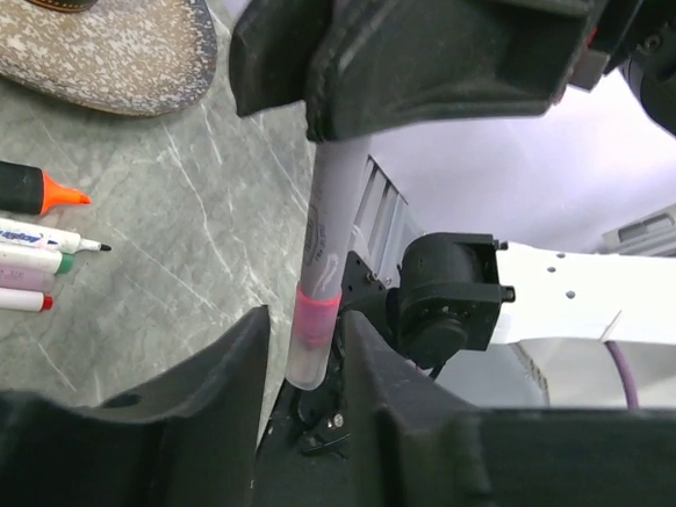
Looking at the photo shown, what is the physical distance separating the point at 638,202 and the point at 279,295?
49.2 centimetres

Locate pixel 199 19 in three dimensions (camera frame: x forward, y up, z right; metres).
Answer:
(0.411, 0.213, -0.126)

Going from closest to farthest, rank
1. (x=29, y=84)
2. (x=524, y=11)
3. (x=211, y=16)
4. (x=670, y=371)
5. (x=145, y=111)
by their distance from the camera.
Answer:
(x=524, y=11)
(x=29, y=84)
(x=145, y=111)
(x=211, y=16)
(x=670, y=371)

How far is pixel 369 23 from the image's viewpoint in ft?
0.212

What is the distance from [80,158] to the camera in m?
0.281

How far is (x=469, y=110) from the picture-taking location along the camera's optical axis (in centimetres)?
9.9

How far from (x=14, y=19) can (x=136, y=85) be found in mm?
78

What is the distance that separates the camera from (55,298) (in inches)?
9.30

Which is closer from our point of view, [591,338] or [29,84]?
[29,84]

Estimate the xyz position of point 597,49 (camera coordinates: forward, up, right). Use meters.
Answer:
(0.121, 0.053, 0.068)

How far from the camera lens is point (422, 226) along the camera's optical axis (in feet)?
2.208

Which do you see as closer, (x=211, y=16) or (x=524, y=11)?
(x=524, y=11)

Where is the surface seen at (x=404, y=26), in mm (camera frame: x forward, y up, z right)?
(69, 34, 10)

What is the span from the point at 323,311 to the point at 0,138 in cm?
23.4

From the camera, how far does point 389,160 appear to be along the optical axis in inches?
24.49

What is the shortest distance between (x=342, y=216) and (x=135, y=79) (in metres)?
0.299

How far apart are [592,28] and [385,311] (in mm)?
274

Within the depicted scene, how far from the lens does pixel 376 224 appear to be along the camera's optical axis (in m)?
0.558

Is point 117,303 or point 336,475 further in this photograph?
point 336,475

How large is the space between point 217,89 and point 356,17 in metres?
0.390

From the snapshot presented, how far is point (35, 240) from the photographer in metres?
0.231

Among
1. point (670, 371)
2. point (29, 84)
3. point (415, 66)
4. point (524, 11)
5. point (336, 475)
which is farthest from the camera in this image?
point (670, 371)

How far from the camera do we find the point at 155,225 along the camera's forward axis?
1.002 ft
